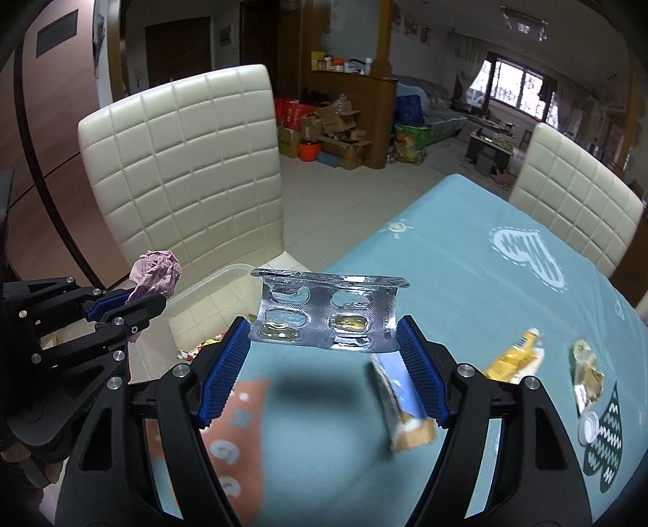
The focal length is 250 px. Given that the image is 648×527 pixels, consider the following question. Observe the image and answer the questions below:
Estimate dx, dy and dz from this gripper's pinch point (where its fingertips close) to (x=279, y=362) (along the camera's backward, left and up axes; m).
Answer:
(-0.059, 0.037, -0.046)

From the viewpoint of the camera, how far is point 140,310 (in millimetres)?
130

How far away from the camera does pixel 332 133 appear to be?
2.02 metres

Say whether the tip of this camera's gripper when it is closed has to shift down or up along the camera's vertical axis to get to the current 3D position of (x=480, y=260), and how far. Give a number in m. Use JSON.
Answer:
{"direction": "up", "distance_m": 0.036}

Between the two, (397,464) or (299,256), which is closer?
(397,464)

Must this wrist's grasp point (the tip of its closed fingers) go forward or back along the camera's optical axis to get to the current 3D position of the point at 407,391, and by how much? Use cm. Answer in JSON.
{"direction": "forward", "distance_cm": 2.3}

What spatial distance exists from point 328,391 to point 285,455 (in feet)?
0.20

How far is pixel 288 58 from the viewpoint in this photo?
1.90 m

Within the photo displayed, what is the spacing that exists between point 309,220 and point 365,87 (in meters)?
1.30

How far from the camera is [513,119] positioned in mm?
3502

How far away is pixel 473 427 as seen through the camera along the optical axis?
1.80 inches

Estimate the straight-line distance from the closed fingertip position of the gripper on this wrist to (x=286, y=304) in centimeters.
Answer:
2.4

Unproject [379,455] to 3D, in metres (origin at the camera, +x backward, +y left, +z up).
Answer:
(-0.136, -0.040, -0.140)

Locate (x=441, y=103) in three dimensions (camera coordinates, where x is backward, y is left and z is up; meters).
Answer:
(-3.681, -2.238, 2.961)

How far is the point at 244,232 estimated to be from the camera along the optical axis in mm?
575

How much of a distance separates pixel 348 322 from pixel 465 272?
0.699 feet

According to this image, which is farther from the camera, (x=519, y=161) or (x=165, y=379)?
(x=519, y=161)

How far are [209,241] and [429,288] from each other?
461 millimetres

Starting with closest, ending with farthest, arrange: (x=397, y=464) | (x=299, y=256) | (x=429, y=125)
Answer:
(x=397, y=464) → (x=299, y=256) → (x=429, y=125)

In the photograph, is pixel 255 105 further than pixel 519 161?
No

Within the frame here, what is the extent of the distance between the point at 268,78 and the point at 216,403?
534 millimetres

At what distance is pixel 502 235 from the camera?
0.33 metres

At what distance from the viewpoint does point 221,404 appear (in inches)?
2.87

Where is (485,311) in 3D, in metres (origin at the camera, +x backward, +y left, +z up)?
(-0.227, -0.177, -0.055)

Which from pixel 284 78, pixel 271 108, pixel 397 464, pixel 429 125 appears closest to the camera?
pixel 397 464

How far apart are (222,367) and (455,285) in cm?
25.3

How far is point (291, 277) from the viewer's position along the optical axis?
13.3cm
